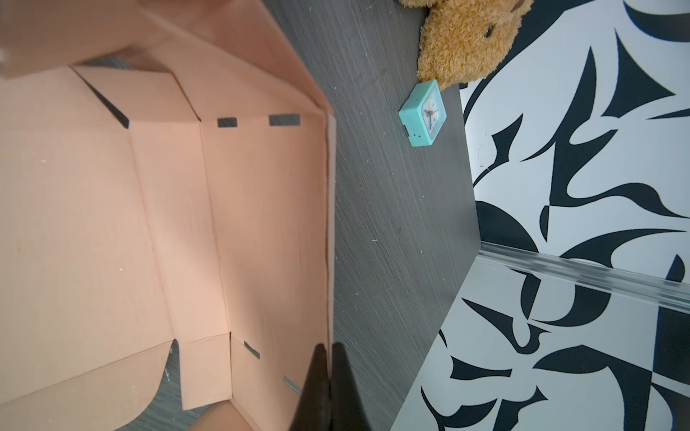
[request] Estimate the camera's range to point (457, 369).
[reply] Around 20.6 in
[request] Estimate the camera's range to point (400, 103).
[reply] Around 13.0 in
[request] Estimate the camera's range to point (364, 360).
[reply] Around 14.2 in
[request] Estimate the camera's range to point (317, 352).
[reply] Around 3.4 in
[request] Estimate the camera's range to point (536, 116).
[reply] Around 16.9 in
[request] Estimate the camera's range to point (125, 343).
[reply] Around 6.8 in
[request] Measure point (364, 360) to point (317, 352), straight line.
[reply] Around 12.7 in
[request] depth of point (371, 55)
[reply] Around 11.2 in
